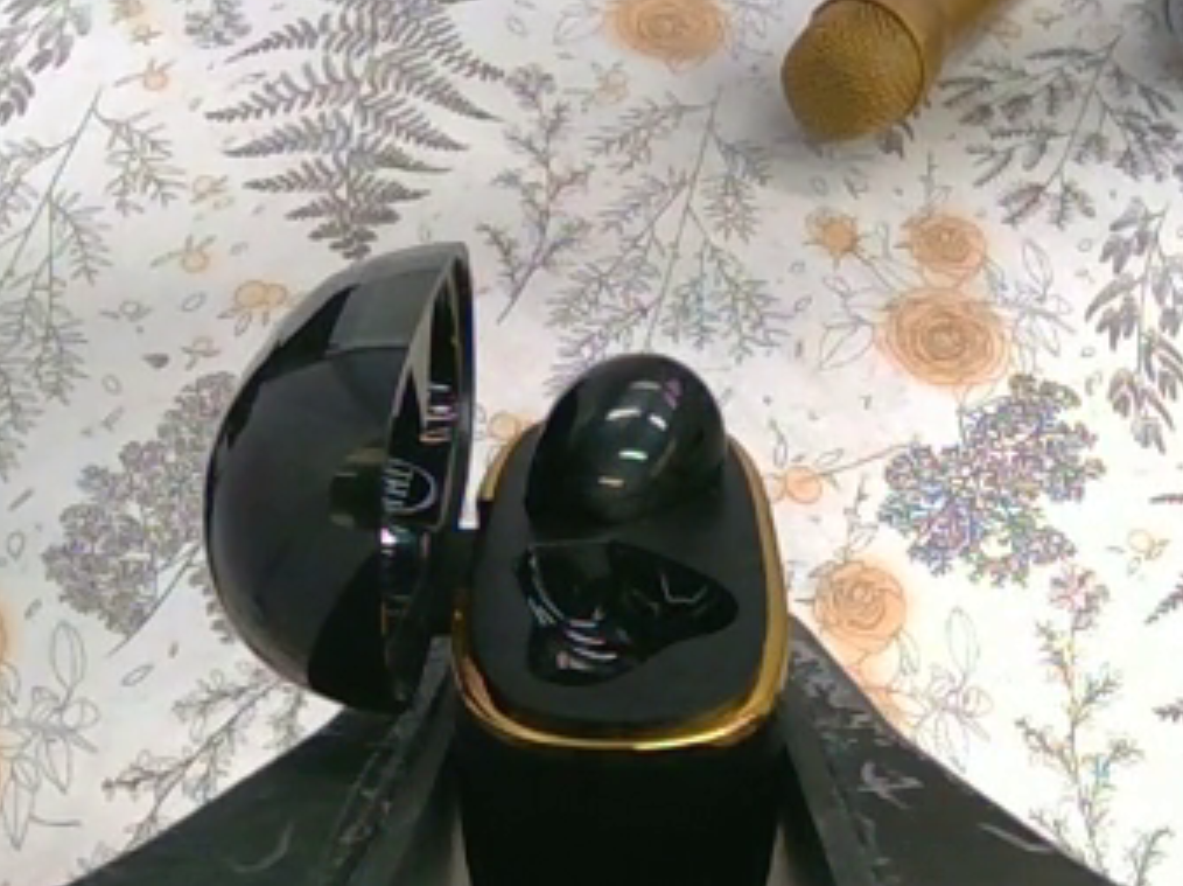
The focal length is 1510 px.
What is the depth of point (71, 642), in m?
0.41
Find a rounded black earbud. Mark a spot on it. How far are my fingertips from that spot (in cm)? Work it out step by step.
Where the fingertips would meet: at (618, 647), depth: about 14.9 cm
Rounded black earbud: at (628, 443), depth: about 11.5 cm
Ahead = object depth - fingertip depth = 11.5 - 14.9 = -3.4 cm
Right of the fingertips: about 0.1 cm
Down from the fingertips: about -2.0 cm
Total distance = sqrt(ahead^2 + right^2 + down^2) = sqrt((-3.4)^2 + 0.1^2 + (-2.0)^2) = 3.9 cm
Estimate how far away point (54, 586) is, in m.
0.42
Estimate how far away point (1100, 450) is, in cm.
46.7
